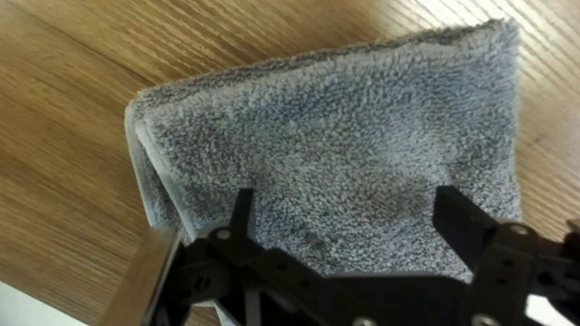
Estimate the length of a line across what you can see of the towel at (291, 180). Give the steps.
Physical size ≈ 20.4 cm
Edge pixels: (144, 204), (514, 145)
Size in the image = √((514 − 144)² + (204 − 145)²) = 375 px
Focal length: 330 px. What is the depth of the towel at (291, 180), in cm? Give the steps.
Distance from the camera = focal length × physical size / size in the image = 330 × 20.4 / 375 = 18.0 cm
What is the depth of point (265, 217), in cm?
18.4
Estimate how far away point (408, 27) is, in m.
0.174
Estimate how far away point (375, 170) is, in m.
0.179
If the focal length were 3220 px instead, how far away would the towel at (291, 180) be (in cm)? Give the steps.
Distance from the camera = focal length × physical size / size in the image = 3220 × 20.4 / 375 = 175.2 cm
